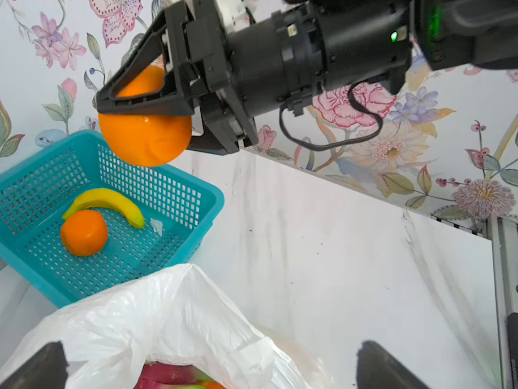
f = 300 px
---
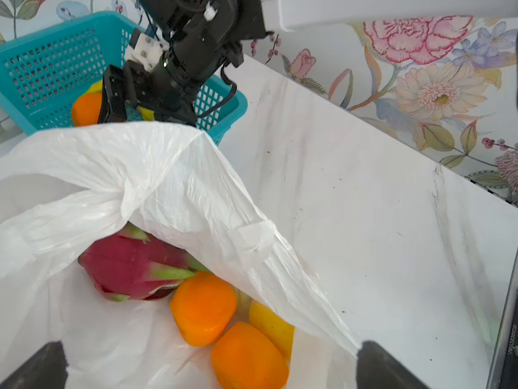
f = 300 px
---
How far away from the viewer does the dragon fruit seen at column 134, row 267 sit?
29.5 cm

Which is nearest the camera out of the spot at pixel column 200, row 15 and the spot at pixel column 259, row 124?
the spot at pixel column 200, row 15

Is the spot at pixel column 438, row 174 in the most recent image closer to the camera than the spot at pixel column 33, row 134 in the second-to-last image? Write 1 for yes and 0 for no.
0

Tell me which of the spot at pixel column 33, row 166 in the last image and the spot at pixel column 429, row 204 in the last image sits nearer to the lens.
the spot at pixel column 33, row 166 in the last image

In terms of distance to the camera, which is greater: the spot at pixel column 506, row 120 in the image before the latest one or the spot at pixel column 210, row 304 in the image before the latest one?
the spot at pixel column 506, row 120 in the image before the latest one

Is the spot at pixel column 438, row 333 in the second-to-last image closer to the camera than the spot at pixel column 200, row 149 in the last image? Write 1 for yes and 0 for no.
0

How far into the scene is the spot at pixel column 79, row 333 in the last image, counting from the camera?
31.5 cm

